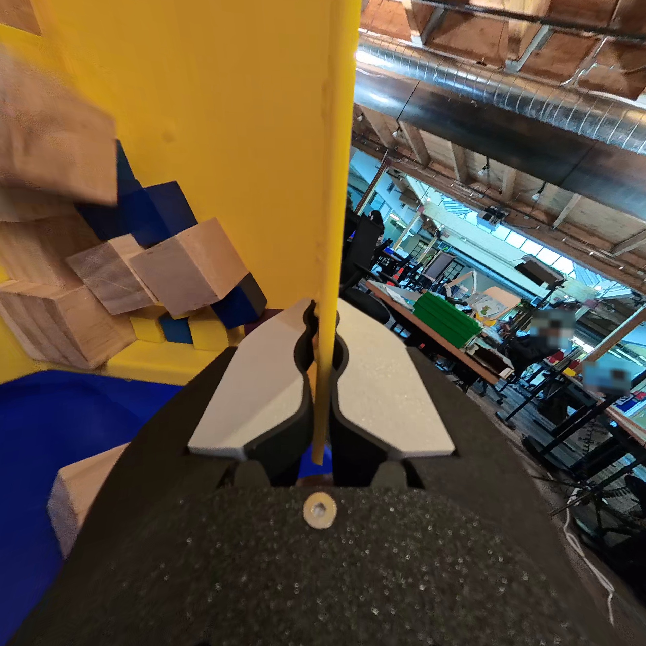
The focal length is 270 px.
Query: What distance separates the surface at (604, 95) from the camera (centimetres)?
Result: About 255.8 centimetres.
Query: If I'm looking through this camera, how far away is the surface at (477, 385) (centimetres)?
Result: About 366.5 centimetres.
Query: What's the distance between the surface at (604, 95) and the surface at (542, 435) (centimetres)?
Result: The distance is about 371.4 centimetres.
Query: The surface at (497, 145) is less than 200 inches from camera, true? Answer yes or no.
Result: Yes.
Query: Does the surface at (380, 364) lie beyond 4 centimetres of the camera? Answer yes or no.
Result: Yes.
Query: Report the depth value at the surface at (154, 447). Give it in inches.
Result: About 2.5 inches.
